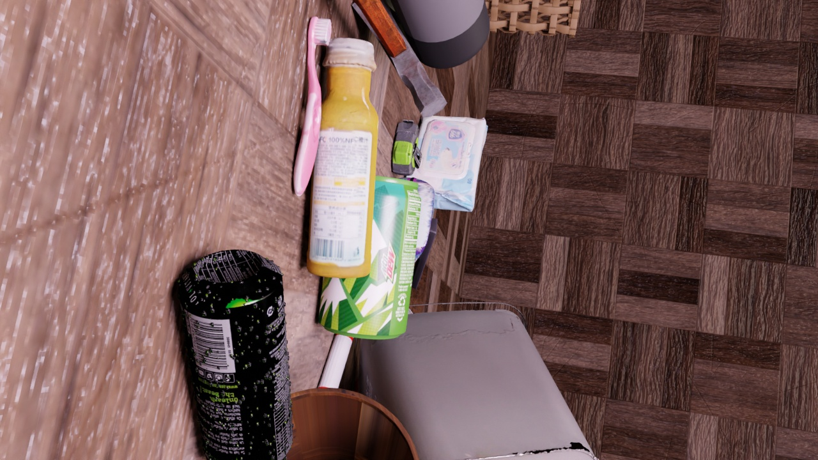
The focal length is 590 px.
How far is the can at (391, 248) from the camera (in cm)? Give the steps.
Opposite edges: (383, 176), (361, 339)
Actual size ≈ 15.3 cm
Size in the image = √((383 − 361)² + (339 − 176)²) = 164 px
Distance = focal length × actual size / size in the image = 590 × 15.3 / 164 = 55.0 cm
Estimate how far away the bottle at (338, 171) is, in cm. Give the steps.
Opposite edges: (351, 38), (338, 277)
Actual size ≈ 19.4 cm
Size in the image = √((351 − 338)² + (277 − 38)²) = 239 px
Distance = focal length × actual size / size in the image = 590 × 19.4 / 239 = 47.9 cm
